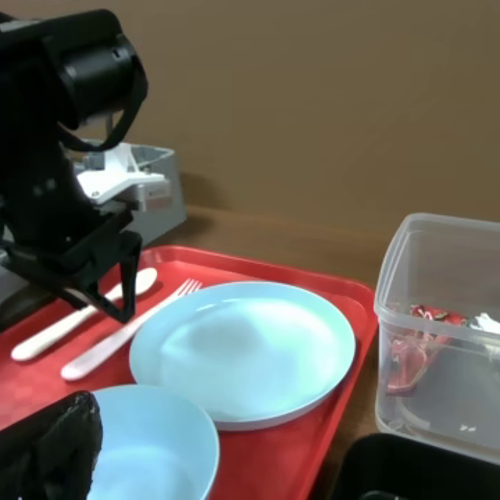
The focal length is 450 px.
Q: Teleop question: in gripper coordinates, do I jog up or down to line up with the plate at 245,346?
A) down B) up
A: A
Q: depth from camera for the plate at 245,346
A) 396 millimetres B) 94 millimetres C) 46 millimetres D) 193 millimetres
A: A
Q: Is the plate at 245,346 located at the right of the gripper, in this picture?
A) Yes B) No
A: B
